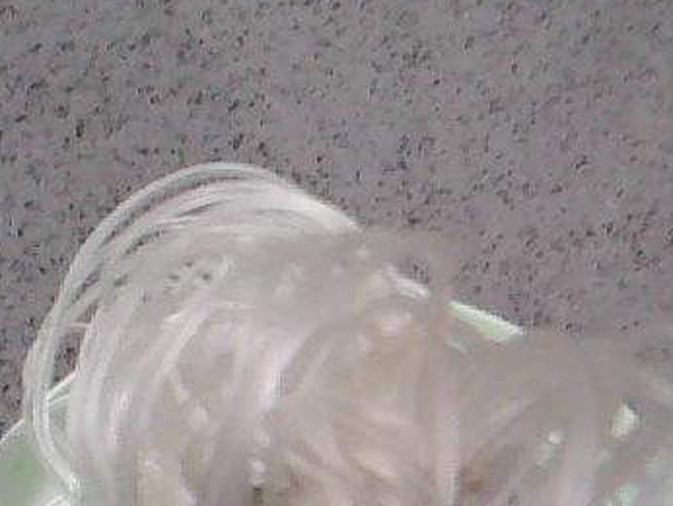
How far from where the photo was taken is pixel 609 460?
0.381ft

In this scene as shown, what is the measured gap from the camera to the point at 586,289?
272 mm

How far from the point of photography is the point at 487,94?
0.308 metres

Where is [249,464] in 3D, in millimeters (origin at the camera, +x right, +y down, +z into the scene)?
(-9, 22, 99)

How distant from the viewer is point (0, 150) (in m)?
0.300

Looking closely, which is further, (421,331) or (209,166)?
(209,166)

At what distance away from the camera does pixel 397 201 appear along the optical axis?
28.8 centimetres

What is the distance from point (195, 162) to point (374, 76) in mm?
65

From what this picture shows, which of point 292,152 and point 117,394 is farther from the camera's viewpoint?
point 292,152

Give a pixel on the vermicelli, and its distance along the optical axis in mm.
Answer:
(366,475), 96 mm

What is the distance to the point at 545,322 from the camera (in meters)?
0.267

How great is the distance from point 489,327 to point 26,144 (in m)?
0.155

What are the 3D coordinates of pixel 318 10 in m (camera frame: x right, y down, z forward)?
(-0.006, -0.081, 0.327)

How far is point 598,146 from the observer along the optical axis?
0.975 feet

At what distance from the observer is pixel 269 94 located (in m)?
0.309

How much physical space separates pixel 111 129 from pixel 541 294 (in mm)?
142

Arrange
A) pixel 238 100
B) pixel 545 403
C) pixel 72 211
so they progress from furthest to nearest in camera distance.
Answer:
pixel 238 100
pixel 72 211
pixel 545 403

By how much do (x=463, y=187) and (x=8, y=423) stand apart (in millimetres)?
146
